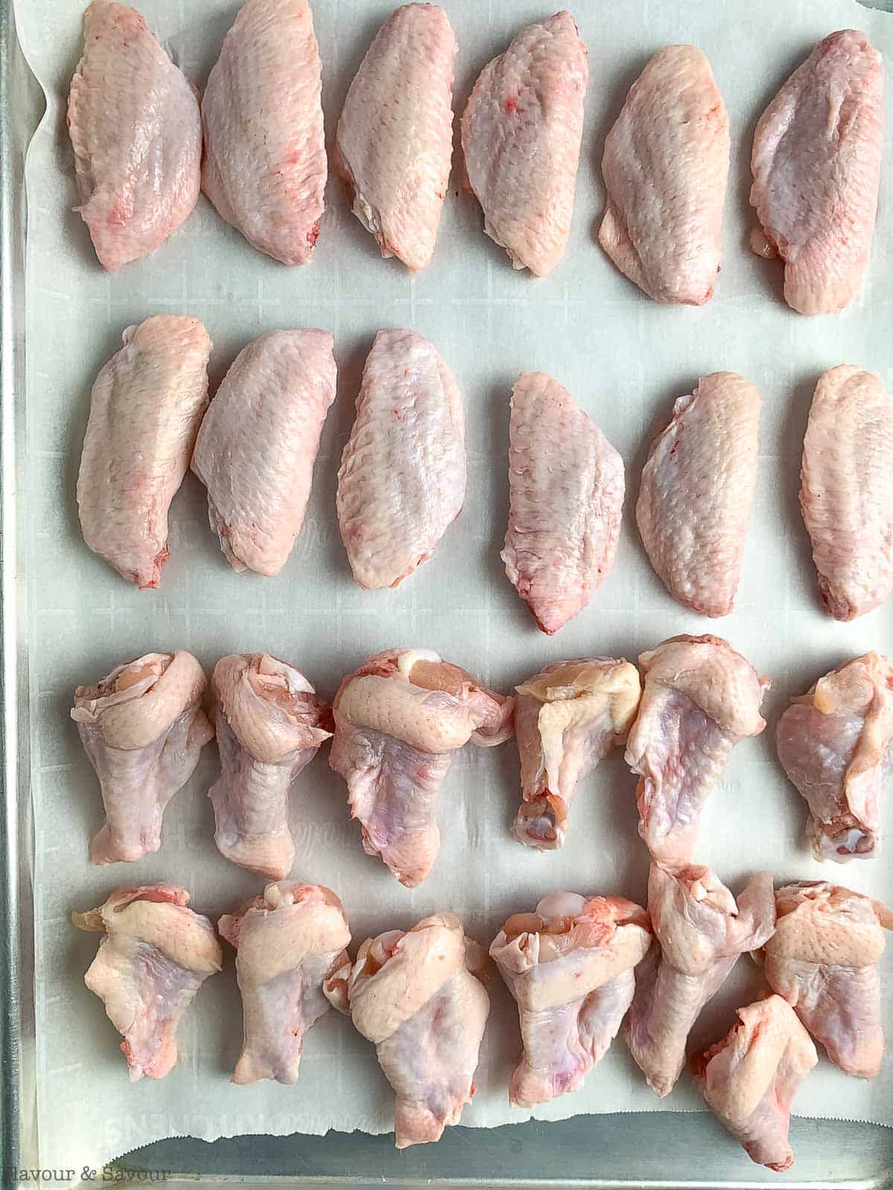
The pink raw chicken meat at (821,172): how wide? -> 0.042 metres
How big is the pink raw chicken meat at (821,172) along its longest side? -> 0.093 metres
